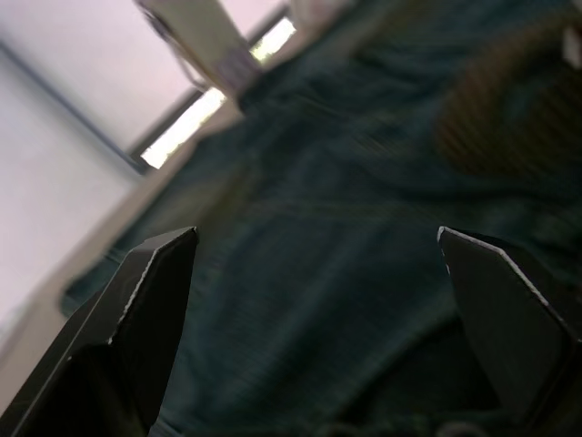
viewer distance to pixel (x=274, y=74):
45.0 cm.
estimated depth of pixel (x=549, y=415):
6.2 cm.
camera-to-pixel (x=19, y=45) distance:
60.0 cm.
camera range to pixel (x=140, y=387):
6.4 cm.
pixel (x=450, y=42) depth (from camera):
25.4 cm.
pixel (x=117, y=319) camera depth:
6.1 cm.
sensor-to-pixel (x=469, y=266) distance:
8.7 cm.
